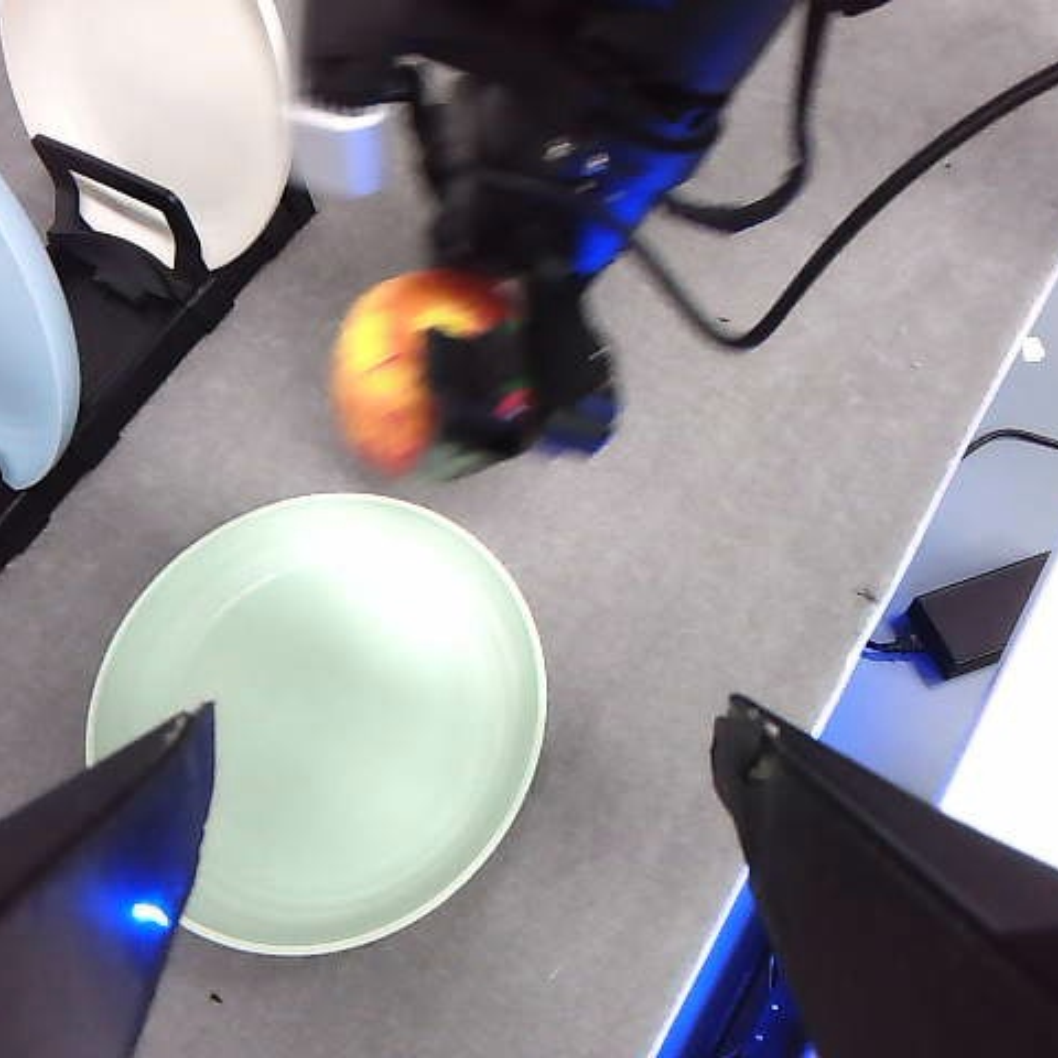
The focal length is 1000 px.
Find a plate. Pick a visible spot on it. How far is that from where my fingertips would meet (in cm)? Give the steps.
Where the fingertips would meet: at (467, 732), depth: about 13.3 cm
Plate: at (360, 644), depth: about 46.0 cm
Forward = object depth - fingertip depth = 46.0 - 13.3 = 32.7 cm
Right of the fingertips: about -5.0 cm
Down from the fingertips: about 2.6 cm
Straight-line distance = sqrt(forward^2 + right^2 + down^2) = sqrt(32.7^2 + (-5.0)^2 + 2.6^2) = 33.2 cm
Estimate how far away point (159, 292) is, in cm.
55.2
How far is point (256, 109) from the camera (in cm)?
50.4
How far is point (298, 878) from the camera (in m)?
0.416
